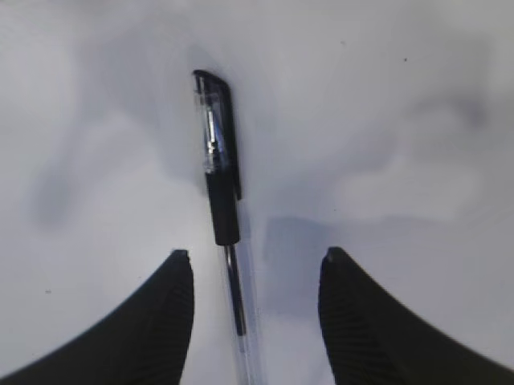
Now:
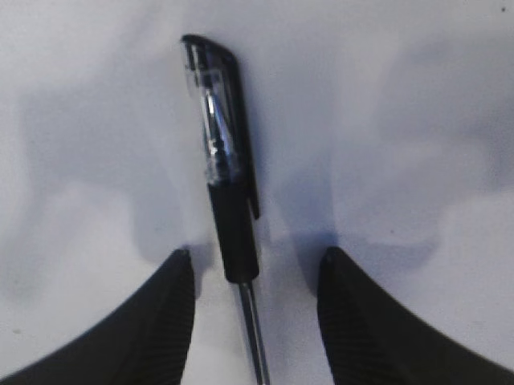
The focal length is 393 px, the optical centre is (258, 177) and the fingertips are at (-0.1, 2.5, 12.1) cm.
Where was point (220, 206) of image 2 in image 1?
[214, 189]
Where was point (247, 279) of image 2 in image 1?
[231, 242]
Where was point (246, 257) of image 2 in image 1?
[231, 227]
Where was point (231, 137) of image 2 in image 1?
[223, 140]
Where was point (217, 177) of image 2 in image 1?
[212, 167]
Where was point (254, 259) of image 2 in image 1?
[237, 229]
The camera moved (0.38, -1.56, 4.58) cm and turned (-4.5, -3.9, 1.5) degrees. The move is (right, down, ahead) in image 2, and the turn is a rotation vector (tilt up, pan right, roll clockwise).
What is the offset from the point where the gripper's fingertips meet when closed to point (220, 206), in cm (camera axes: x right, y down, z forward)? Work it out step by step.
Match in image 1: (214, 189)
Lens distortion: small
Corrected for the turn = (214, 189) rotated by (4.5, 3.9, -1.5) degrees = (241, 159)
Disparity in y = 159 − 206 = -47 px
Pixels from centre = 159 − 177 = -18 px
Depth = (focal length × move down − pixels from centre × move ahead) ÷ disparity = (393 × (-1.56) − (-18) × 4.58) ÷ (-47) = (-613.08 − (-82.44)) ÷ (-47) = -530.64 ÷ (-47) = 11.3 cm
Right of the camera = (x − centre x) × depth ÷ focal length = (220 − 258) × 11.3 ÷ 393 = -1.1 cm
Down from the camera = (y − centre y) × depth ÷ focal length = (206 − 177) × 11.3 ÷ 393 = 0.8 cm
From the fingertips = (right, down, depth) − fingertips = (-1.1, 0.8, 11.3) − (-0.1, 2.5, 12.1) = (-1.0, -1.7, -0.8) cm
Would the fingertips close on that exact spot? no
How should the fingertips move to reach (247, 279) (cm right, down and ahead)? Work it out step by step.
Match in image 1: (231, 242)
Lens distortion: small
Corrected for the turn = (231, 242) rotated by (4.5, 3.9, -1.5) degrees = (259, 211)
Disparity in y = 211 − 279 = -68 px
Pixels from centre = 211 − 177 = 34 px
Depth = (focal length × move down − pixels from centre × move ahead) ÷ disparity = (393 × (-1.56) − 34 × 4.58) ÷ (-68) = (-613.08 − 155.72) ÷ (-68) = -768.8 ÷ (-68) = 11.3 cm
Right of the camera = (x − centre x) × depth ÷ focal length = (247 − 258) × 11.3 ÷ 393 = -0.3 cm
Down from the camera = (y − centre y) × depth ÷ focal length = (279 − 177) × 11.3 ÷ 393 = 2.9 cm
From the fingertips = (right, down, depth) − fingertips = (-0.3, 2.9, 11.3) − (-0.1, 2.5, 12.1) = (-0.2, 0.4, -0.8) cm
Would the fingertips close on that exact spot? yes
